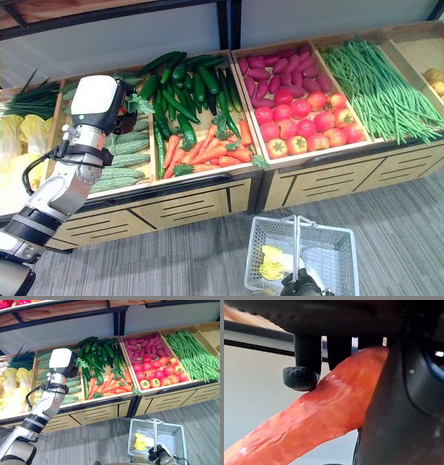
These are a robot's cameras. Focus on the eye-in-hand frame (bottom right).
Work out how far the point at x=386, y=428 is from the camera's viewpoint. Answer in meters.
The point at x=386, y=428 has a depth from the camera of 0.07m.
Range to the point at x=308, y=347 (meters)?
Seen from the camera, the point at x=308, y=347 lies at a depth of 0.13m.
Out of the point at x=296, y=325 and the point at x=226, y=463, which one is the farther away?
Given the point at x=296, y=325 and the point at x=226, y=463, the farther one from the lens is the point at x=226, y=463.
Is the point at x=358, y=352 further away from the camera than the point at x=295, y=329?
Yep
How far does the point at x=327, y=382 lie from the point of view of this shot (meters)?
From where the picture was taken, the point at x=327, y=382 is about 0.12m away.
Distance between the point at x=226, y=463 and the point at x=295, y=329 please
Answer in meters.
The direct distance between the point at x=226, y=463 and the point at x=295, y=329 works out to 0.10m.
